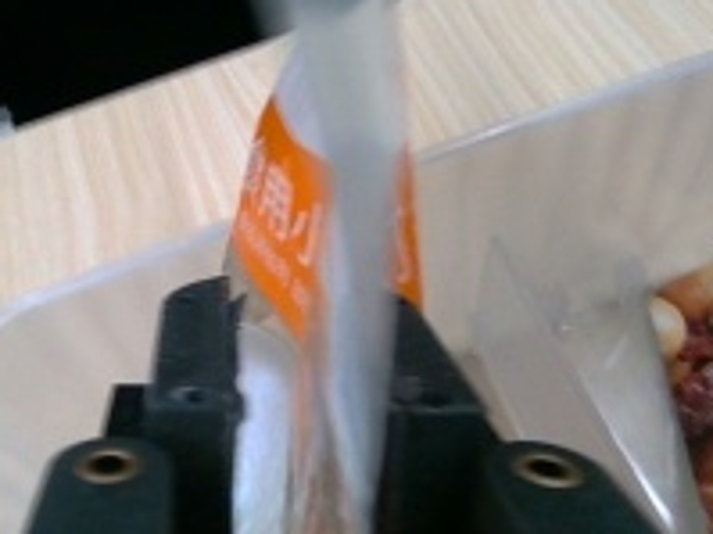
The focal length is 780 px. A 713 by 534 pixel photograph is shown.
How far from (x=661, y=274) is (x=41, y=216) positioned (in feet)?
0.769

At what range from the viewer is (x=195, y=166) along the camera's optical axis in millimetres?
326

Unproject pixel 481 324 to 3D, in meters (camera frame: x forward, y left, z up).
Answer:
(0.258, -0.038, -0.018)

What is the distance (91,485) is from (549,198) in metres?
0.183

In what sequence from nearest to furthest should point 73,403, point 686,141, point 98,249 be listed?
point 73,403, point 686,141, point 98,249

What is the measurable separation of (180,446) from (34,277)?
0.250m

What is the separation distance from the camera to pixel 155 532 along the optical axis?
6.0cm

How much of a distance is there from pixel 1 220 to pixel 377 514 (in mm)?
284

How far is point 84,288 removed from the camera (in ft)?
0.602

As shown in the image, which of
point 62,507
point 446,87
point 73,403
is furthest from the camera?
point 446,87

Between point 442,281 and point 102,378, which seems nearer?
point 102,378

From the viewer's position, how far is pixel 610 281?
10.62 inches

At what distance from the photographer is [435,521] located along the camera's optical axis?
0.260ft

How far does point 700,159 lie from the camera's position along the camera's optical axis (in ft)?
0.782

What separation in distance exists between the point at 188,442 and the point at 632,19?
1.086ft

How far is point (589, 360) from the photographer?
267 mm

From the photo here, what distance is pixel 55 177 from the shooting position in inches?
12.87

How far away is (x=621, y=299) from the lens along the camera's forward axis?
0.278 metres

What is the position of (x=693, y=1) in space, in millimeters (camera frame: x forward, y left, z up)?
(358, -136, 110)

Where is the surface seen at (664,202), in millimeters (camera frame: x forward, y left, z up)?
(249, -88, 19)

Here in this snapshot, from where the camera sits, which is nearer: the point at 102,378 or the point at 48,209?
the point at 102,378

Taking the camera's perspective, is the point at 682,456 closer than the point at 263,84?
Yes

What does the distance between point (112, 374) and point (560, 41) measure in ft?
0.790
